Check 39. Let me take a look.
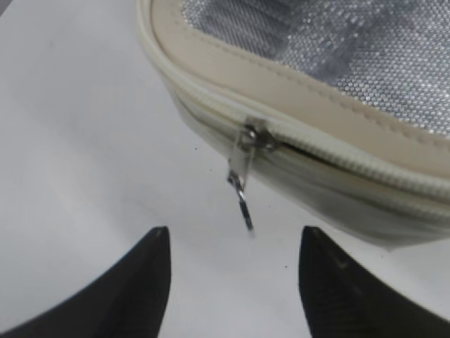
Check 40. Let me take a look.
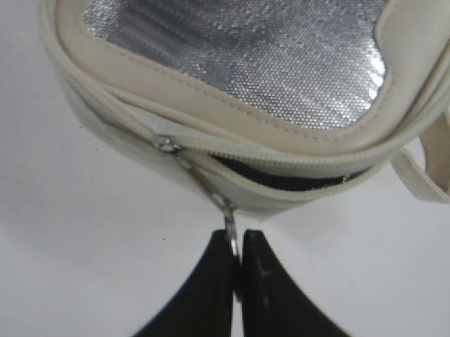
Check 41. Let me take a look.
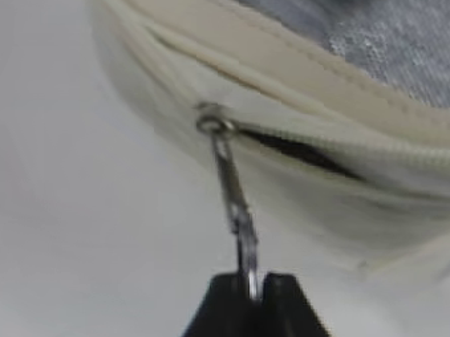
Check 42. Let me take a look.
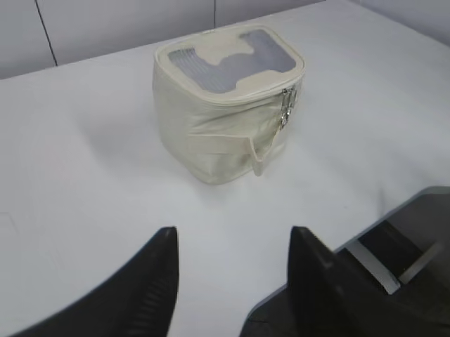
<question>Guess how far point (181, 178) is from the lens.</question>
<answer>~0.454 meters</answer>
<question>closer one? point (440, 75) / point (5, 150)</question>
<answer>point (5, 150)</answer>
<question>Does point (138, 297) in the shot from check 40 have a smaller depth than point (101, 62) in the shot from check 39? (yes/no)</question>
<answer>yes</answer>
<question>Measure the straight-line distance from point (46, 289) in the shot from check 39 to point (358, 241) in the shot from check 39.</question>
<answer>~0.221 meters</answer>
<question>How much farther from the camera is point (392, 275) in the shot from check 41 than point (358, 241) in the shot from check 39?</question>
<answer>0.061 meters</answer>
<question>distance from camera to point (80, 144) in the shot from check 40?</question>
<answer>~0.266 meters</answer>
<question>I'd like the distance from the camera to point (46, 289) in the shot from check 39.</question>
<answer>~0.256 meters</answer>
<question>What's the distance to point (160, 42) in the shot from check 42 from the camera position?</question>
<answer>~0.700 meters</answer>
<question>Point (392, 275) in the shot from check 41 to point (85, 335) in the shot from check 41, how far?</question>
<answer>~0.127 meters</answer>
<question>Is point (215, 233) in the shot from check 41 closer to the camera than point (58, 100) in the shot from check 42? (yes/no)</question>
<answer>yes</answer>
